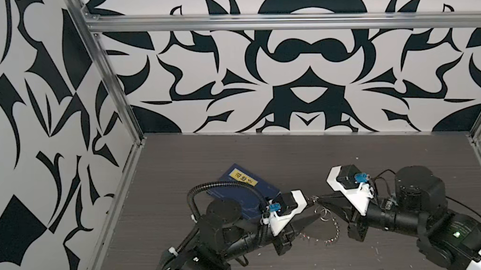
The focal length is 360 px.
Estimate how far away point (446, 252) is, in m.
0.515
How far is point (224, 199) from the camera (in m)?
0.584
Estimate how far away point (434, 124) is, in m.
1.250
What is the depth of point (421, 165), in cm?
55.0
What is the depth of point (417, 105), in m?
1.194
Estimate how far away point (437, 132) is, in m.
1.268
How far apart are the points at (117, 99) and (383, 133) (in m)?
0.877
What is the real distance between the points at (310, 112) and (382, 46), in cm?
30.4
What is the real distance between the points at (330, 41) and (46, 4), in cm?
69.4
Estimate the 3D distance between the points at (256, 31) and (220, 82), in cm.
20.9
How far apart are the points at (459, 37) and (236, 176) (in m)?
0.758
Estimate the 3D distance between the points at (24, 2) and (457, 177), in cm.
120.5
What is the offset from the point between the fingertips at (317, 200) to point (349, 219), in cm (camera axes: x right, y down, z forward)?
5.4, 3.1, -4.1
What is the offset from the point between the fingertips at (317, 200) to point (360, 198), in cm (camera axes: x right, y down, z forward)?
6.9, -0.9, -6.8
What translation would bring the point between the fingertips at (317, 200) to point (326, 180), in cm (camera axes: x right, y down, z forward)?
0.8, -4.1, -9.8
